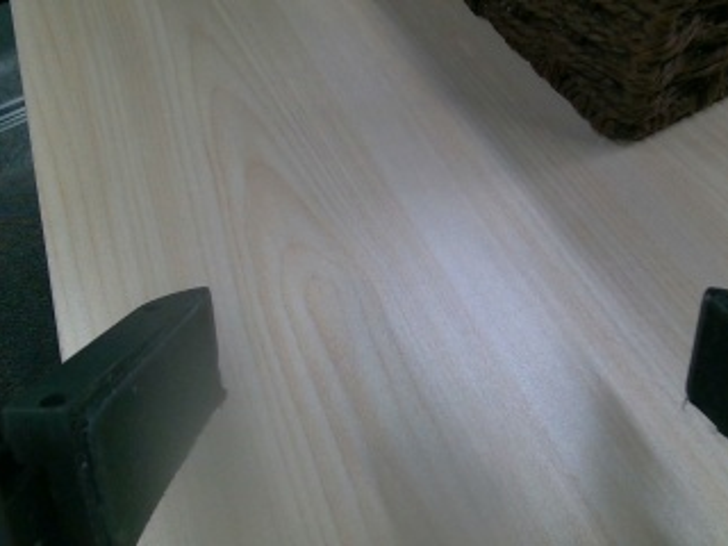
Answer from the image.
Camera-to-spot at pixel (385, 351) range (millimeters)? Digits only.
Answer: 131
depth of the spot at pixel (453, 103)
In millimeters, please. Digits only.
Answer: 170
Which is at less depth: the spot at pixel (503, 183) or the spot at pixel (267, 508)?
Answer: spot at pixel (267, 508)
